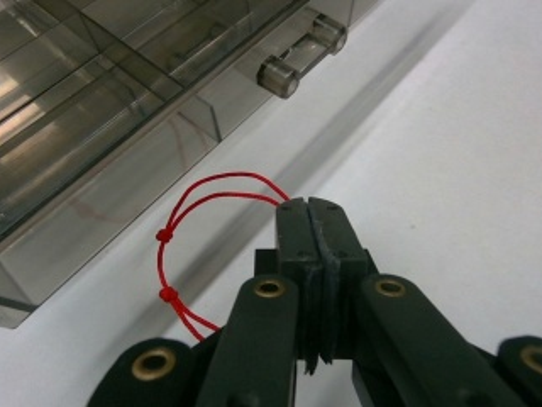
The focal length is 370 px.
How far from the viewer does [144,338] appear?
130mm

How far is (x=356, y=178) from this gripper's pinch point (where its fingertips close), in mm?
50

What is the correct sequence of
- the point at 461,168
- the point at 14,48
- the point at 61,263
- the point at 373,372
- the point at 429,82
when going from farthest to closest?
the point at 14,48, the point at 429,82, the point at 461,168, the point at 61,263, the point at 373,372

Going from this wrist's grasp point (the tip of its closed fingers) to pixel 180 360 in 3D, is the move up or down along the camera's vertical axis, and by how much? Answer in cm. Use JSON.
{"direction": "down", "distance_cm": 1.7}

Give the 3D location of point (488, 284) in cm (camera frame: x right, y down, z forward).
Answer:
(7.8, 2.9, 12.9)

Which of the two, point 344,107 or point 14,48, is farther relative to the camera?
point 14,48

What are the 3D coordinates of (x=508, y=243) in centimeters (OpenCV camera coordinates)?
(8.9, 1.5, 13.6)

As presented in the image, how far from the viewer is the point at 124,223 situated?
0.109m

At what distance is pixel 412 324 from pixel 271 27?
0.284 feet

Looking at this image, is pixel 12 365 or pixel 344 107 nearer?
pixel 12 365

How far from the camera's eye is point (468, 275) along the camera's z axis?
13.1 cm

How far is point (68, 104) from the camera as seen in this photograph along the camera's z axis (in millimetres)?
178

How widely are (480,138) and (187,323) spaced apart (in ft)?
0.468

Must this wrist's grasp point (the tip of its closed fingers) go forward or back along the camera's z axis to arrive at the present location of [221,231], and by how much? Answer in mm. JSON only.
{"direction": "forward", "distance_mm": 33}

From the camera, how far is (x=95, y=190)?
0.295 feet

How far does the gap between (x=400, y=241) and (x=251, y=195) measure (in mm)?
62

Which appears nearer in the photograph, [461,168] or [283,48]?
[283,48]

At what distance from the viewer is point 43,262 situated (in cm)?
9.1

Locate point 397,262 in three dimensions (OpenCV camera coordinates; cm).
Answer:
(4.7, 2.2, 13.5)

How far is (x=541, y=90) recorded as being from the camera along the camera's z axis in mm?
167

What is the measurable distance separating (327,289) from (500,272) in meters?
0.089

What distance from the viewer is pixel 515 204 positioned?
142 mm

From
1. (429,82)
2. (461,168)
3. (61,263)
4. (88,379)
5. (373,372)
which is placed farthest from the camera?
(429,82)

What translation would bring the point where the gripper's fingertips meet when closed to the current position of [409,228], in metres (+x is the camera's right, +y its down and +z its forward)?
(0.042, 0.002, 0.028)

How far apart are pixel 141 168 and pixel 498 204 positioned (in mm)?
133

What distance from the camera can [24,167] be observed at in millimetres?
162

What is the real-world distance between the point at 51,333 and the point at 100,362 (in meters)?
0.023
